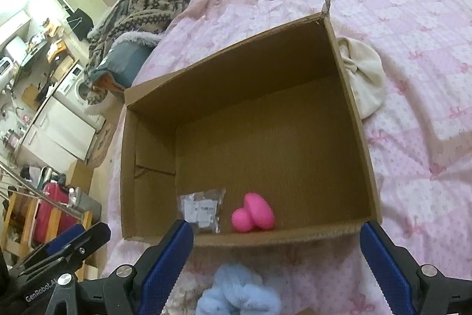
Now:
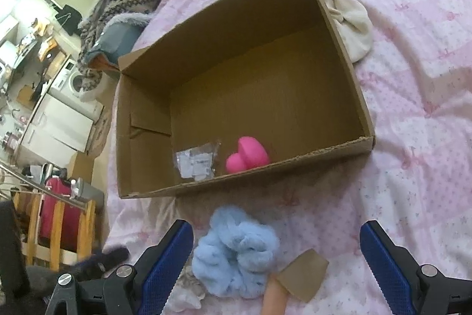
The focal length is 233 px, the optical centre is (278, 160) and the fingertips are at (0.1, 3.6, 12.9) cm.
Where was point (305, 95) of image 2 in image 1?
[314, 155]
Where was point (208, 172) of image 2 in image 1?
[212, 219]
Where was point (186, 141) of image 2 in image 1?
[191, 184]
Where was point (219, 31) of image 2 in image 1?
[230, 77]
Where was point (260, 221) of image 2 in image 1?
[263, 276]
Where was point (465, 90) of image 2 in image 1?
out of view
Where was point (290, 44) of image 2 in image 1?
[302, 95]
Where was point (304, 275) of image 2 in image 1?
out of view
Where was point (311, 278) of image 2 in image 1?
out of view
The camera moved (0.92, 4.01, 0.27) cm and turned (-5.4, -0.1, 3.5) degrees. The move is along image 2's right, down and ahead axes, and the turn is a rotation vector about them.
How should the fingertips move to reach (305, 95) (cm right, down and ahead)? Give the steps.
In image 1: (314, 155)
Lens distortion: small
Without the rotation = (314, 155) rotated by (5.4, 0.1, -3.5) degrees = (314, 131)
Parallax in y = 131 - 95 = 36 px
Pixels from centre = 131 - 160 = -29 px
Depth = (focal length × move down - pixels from centre × move ahead) / parallax = (233 × 4.01 - (-29) × 0.27) / 36 = (934.33 - (-7.83)) / 36 = 942.16 / 36 = 26.2 cm
Right of the camera ≈ 3.2 cm
Down from the camera ≈ -7.5 cm
From the fingertips = (right, down, depth) - fingertips = (3.2, -7.5, 26.2) - (0.1, 3.6, 12.9) = (3.1, -11.1, 13.3) cm
Is that point where the fingertips would close? no
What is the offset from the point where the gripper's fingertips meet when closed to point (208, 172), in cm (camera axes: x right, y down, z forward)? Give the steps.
In image 1: (212, 219)
Lens distortion: too large to triangulate
Depth by eye ≈ 29.4 cm
Right of the camera ≈ -9.1 cm
Down from the camera ≈ 1.5 cm
From the fingertips = (right, down, depth) - fingertips = (-9.1, 1.5, 29.4) - (0.1, 3.6, 12.9) = (-9.2, -2.1, 16.5) cm
Is that point where the fingertips would close? no
